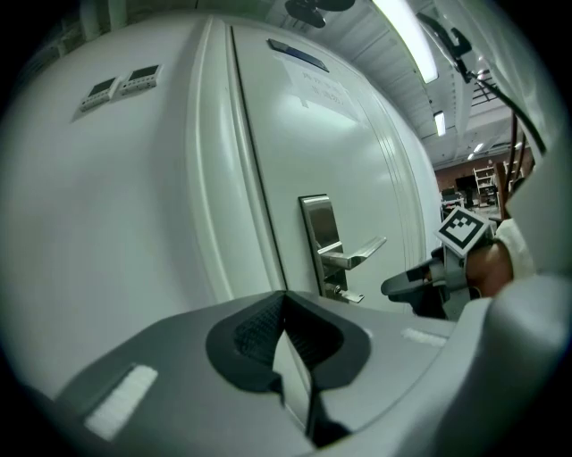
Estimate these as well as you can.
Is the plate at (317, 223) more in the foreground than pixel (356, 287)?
yes

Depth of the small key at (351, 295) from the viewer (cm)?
23.8 cm

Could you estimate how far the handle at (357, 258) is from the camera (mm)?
198 mm

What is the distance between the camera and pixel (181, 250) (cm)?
14.9 cm

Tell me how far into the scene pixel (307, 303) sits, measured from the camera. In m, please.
0.084 m

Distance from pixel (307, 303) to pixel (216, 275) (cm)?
11.8 cm

